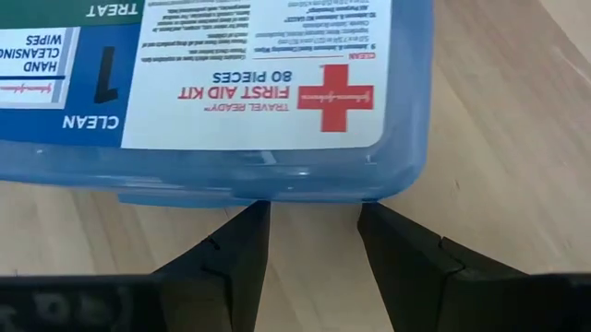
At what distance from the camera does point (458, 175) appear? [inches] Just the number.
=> 4.1
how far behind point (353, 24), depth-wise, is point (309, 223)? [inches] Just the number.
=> 0.8
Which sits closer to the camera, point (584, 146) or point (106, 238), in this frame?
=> point (584, 146)
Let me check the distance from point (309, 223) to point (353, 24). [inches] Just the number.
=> 2.7
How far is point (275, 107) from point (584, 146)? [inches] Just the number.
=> 4.1
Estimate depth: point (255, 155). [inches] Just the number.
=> 3.4
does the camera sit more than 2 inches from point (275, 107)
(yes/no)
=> yes
